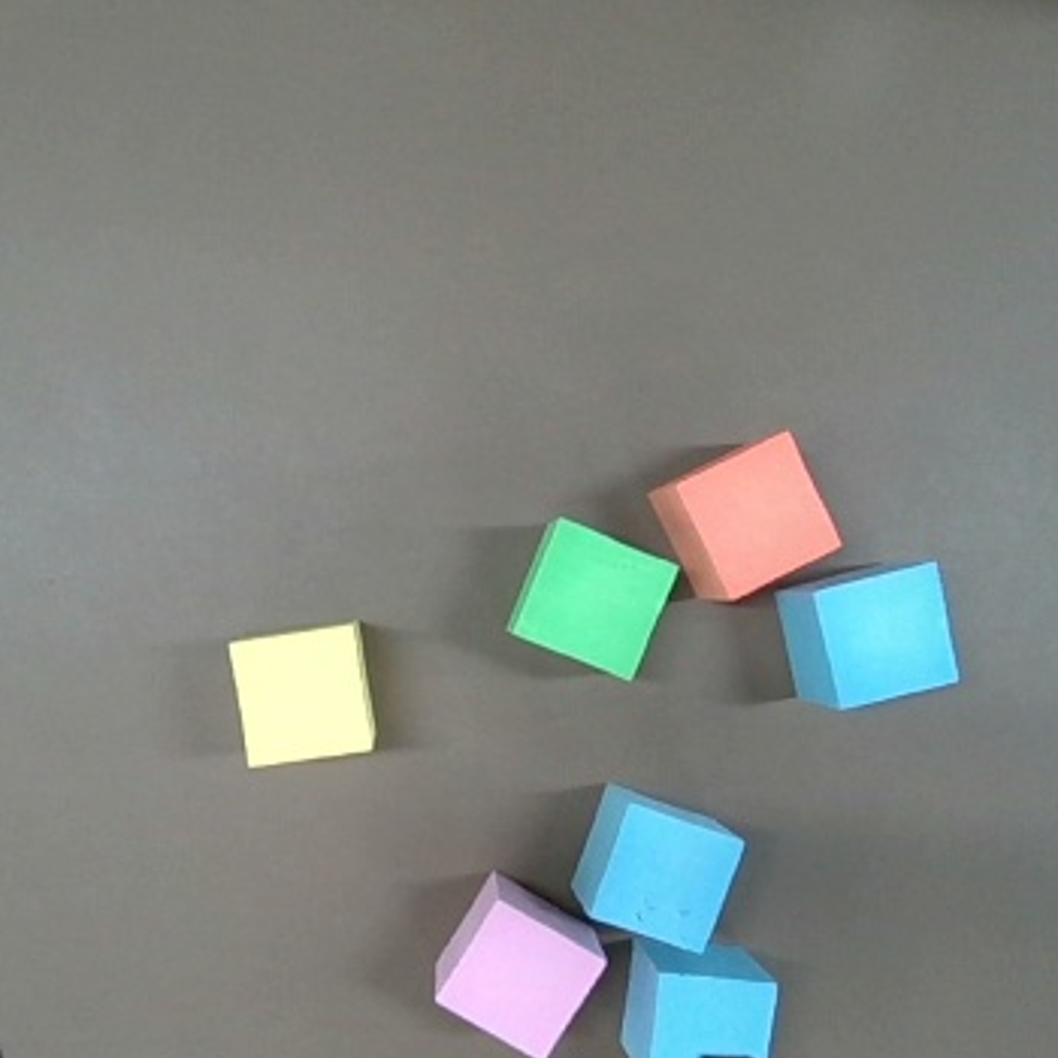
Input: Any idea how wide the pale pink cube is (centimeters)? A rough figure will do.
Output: 7 cm
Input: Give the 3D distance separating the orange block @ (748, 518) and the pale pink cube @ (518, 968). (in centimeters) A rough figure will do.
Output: 24 cm
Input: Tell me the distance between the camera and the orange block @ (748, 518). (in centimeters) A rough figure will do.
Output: 56 cm
